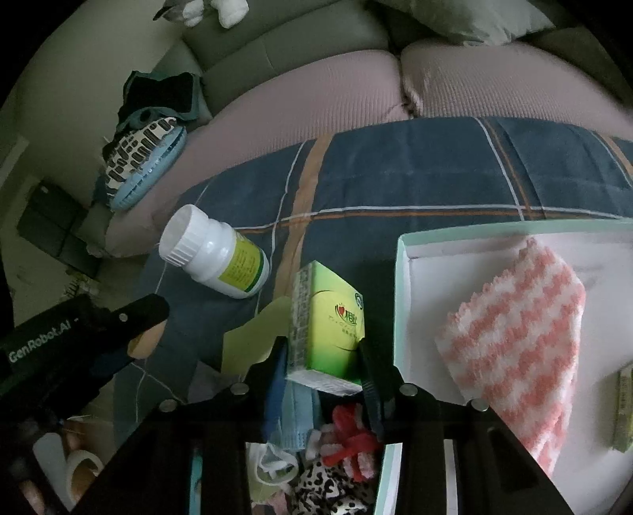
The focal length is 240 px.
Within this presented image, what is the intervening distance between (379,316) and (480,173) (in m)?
0.16

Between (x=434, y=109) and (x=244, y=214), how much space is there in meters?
0.32

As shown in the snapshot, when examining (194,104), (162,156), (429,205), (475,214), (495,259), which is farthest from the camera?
(194,104)

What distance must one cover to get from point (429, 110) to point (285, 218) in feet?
0.91

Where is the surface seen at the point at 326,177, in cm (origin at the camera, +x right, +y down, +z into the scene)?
(0.6, -11.1, 24.8)

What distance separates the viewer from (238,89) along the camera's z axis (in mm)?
699

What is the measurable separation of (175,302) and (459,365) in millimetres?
319

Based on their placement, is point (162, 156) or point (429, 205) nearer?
point (429, 205)

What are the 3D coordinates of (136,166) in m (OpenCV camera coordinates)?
(-0.705, -0.432, 0.655)

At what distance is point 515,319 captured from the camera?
100 mm

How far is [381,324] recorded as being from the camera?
165 millimetres

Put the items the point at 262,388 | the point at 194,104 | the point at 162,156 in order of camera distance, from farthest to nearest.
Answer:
the point at 194,104 > the point at 162,156 > the point at 262,388

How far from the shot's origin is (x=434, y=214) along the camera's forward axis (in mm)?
178

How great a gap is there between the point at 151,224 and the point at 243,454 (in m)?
0.87

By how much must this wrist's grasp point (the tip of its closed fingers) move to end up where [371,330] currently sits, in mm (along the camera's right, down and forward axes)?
(34, -1, 37)

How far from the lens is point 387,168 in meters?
0.22

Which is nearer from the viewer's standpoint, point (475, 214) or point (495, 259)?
point (495, 259)

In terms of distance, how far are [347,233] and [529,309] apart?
0.502ft

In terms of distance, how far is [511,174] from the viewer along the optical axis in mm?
157

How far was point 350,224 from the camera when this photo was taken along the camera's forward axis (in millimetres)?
209

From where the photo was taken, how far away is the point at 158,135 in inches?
25.65

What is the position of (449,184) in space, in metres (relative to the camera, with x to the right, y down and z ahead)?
(0.114, -0.084, 0.183)

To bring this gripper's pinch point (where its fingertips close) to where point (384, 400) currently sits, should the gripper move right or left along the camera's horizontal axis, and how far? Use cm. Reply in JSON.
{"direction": "right", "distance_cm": 2.0}

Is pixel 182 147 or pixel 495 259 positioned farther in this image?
pixel 182 147

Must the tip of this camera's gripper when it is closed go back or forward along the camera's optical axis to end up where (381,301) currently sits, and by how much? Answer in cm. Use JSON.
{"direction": "forward", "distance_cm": 4.2}

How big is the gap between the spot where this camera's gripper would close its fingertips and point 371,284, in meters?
0.07

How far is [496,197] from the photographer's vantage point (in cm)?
15.8
